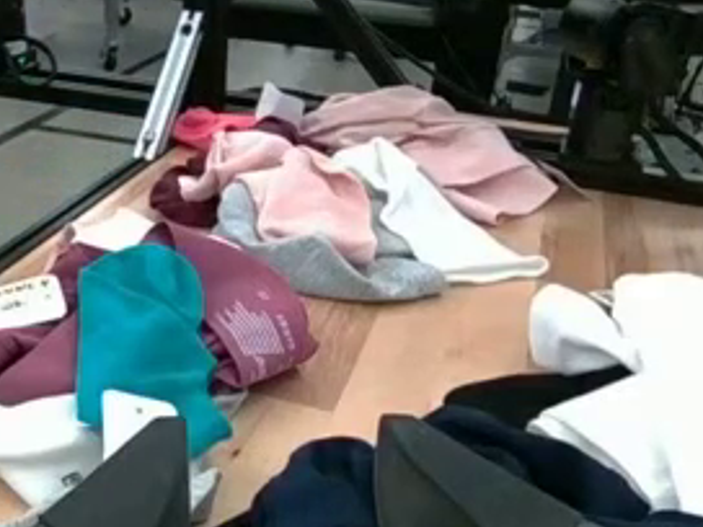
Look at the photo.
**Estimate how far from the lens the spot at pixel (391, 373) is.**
45.5 centimeters

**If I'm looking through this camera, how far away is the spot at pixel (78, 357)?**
36.9 centimeters

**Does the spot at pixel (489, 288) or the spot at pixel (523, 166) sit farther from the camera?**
The spot at pixel (523, 166)

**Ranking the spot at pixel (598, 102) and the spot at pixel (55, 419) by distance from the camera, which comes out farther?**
The spot at pixel (598, 102)

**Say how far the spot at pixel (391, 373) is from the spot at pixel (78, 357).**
16.9 centimeters

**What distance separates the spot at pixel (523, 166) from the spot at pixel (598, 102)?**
9.5 centimeters

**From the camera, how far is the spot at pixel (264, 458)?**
37.6 centimeters

